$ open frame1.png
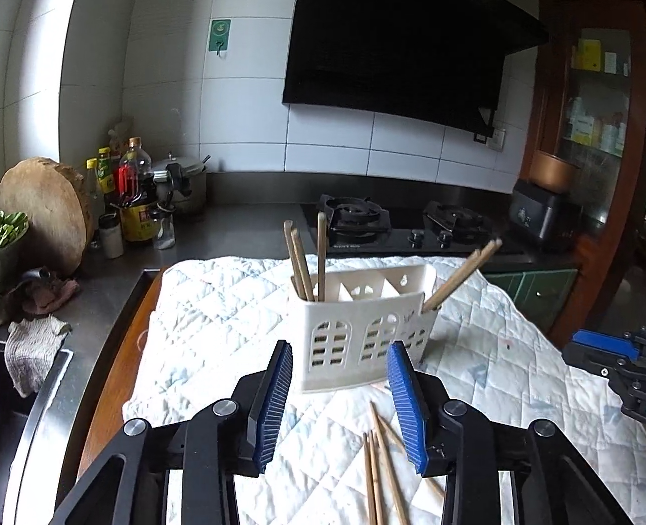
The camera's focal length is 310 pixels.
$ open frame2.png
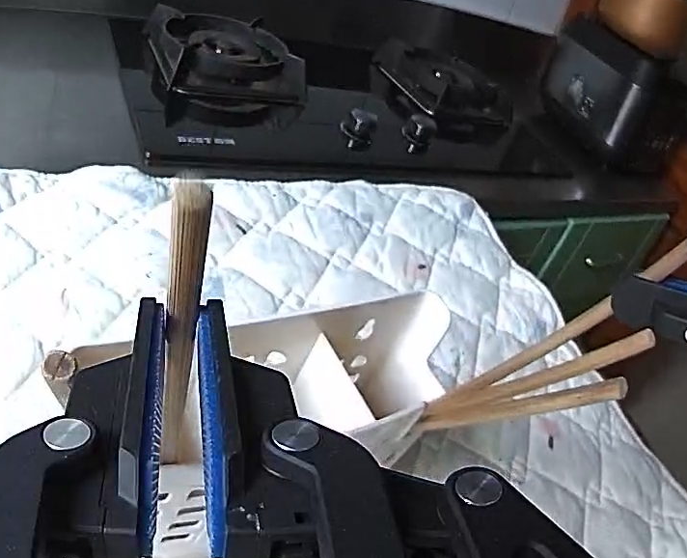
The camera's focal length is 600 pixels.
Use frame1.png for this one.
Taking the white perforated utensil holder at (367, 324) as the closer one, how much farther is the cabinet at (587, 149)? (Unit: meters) 0.602
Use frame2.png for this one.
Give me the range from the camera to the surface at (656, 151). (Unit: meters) 1.091
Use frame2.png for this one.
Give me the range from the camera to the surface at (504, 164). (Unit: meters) 0.927
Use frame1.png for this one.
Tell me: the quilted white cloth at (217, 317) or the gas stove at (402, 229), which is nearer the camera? quilted white cloth
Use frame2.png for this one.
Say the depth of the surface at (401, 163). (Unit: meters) 0.814
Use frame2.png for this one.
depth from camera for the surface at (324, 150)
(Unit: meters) 0.763
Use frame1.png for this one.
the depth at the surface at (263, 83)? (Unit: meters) 0.961
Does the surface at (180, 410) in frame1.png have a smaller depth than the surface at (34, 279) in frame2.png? yes
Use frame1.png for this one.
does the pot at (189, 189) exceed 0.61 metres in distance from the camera yes
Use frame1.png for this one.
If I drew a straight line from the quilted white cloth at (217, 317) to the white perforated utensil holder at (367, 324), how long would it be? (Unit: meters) 0.274
